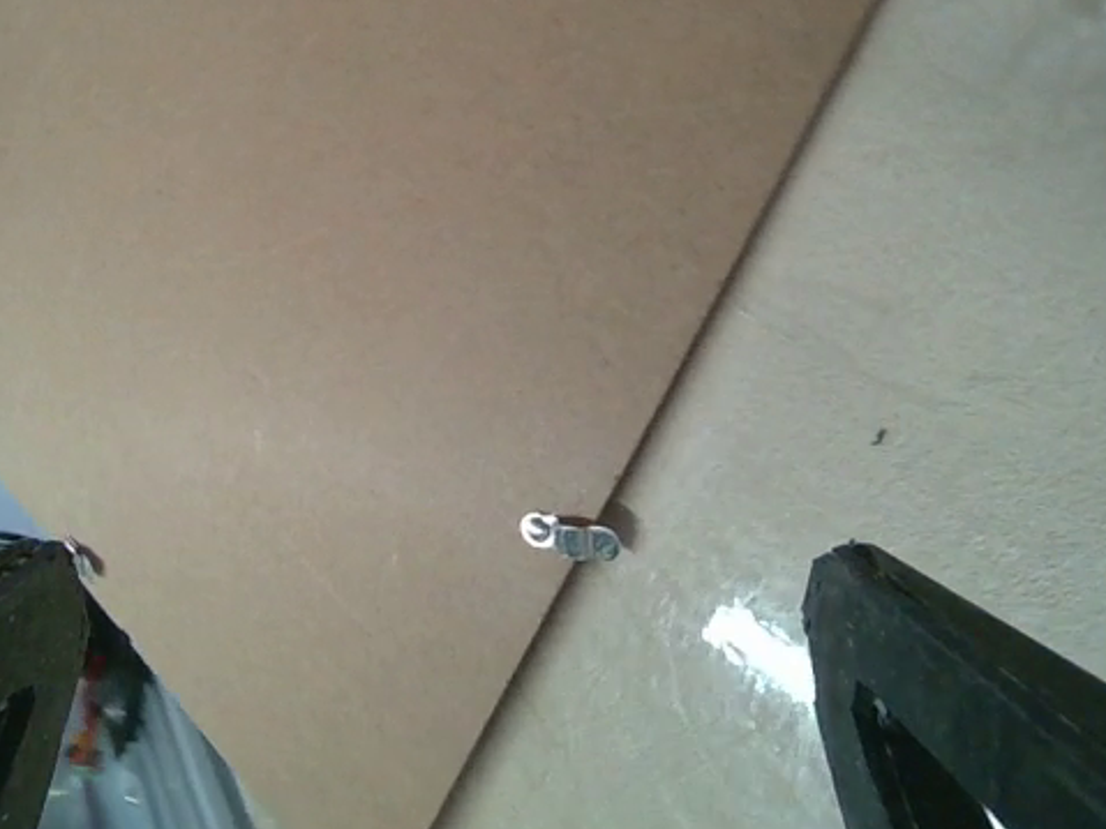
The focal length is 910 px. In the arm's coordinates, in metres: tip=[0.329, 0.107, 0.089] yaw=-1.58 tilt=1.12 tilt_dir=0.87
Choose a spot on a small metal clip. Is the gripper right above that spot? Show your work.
Small metal clip: at (573, 536)
Going straight down, the gripper lands at: (913, 543)
Gap right in the picture ≈ -0.079 m
Gap up in the picture ≈ -0.006 m
Picture right, in the arm's axes = (cos(yaw), sin(yaw)) = (cos(-1.58), sin(-1.58)) = (-0.009, -1.000)
Picture up, in the arm's axes = (-sin(yaw), cos(yaw)) = (1.000, -0.009)
Move = gap right × picture right + gap up × picture up = -0.079 × (-0.009, -1.000) + (-0.006) × (1.000, -0.009) = (-0.005, 0.079) m
Goal = tip + move = (0.329, 0.107) + (-0.005, 0.079) = (0.324, 0.186) m
Distance to move = √((-0.005)² + 0.079²) = 0.079 m
Lined up (within 0.02 m)? 0.079 ≥ 0.02, so no
